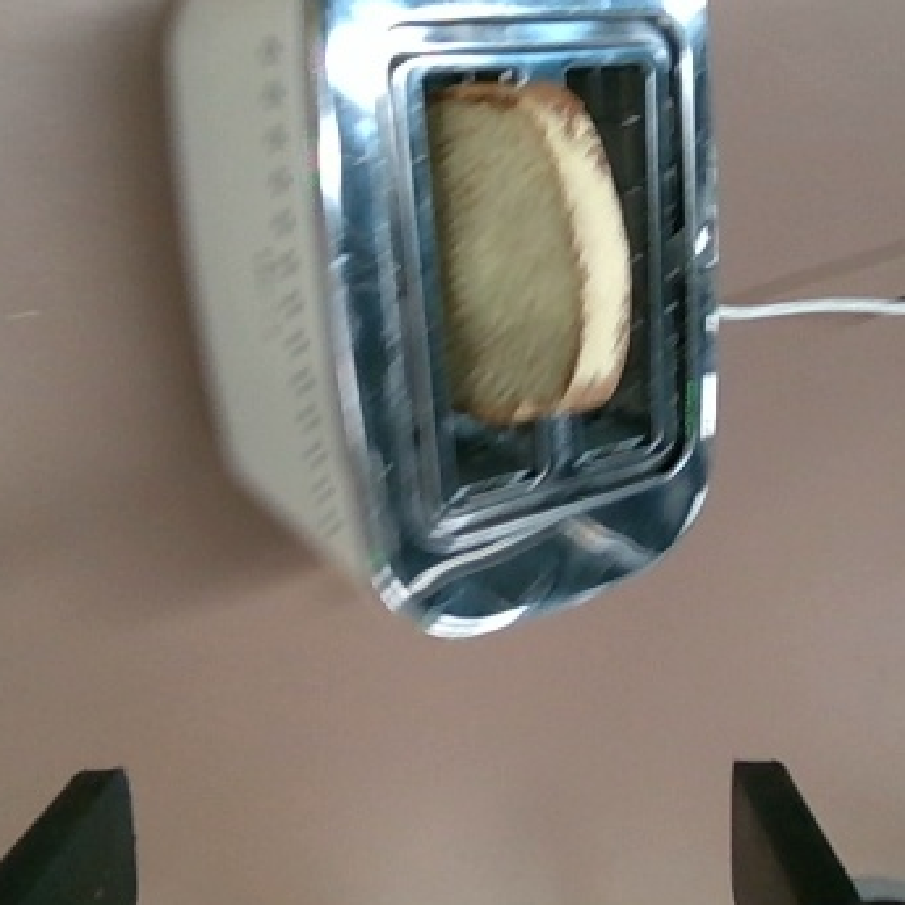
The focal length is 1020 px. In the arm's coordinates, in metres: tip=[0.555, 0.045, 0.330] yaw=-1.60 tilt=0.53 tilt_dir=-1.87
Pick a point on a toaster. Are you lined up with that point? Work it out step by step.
Toaster: at (253, 305)
Where the gripper would land: (94, 390)
Error right in the image ≈ 0.046 m
Error up in the image ≈ 0.044 m
Image right, in the arm's axes = (cos(yaw), sin(yaw)) = (cos(-1.60), sin(-1.60)) = (-0.029, -1.000)
Image up, in the arm's axes = (-sin(yaw), cos(yaw)) = (1.000, -0.029)
Move = error right × image right + error up × image up = 0.046 × (-0.029, -1.000) + 0.044 × (1.000, -0.029) = (0.043, -0.047) m
New position = tip + move = (0.555, 0.045) + (0.043, -0.047) = (0.598, -0.002) m
Length of the move = √(0.043² + (-0.047)²) = 0.064 m
Lined up (within 0.02 m)? 0.064 ≥ 0.02, so no
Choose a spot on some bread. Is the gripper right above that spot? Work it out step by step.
Bread: at (525, 250)
Where the gripper would land: (94, 390)
Error right in the image ≈ 0.099 m
Error up in the image ≈ 0.070 m
Image right, in the arm's axes = (cos(yaw), sin(yaw)) = (cos(-1.60), sin(-1.60)) = (-0.029, -1.000)
Image up, in the arm's axes = (-sin(yaw), cos(yaw)) = (1.000, -0.029)
Move = error right × image right + error up × image up = 0.099 × (-0.029, -1.000) + 0.070 × (1.000, -0.029) = (0.067, -0.101) m
New position = tip + move = (0.555, 0.045) + (0.067, -0.101) = (0.622, -0.056) m
Length of the move = √(0.067² + (-0.101)²) = 0.121 m
Lined up (within 0.02 m)? 0.121 ≥ 0.02, so no
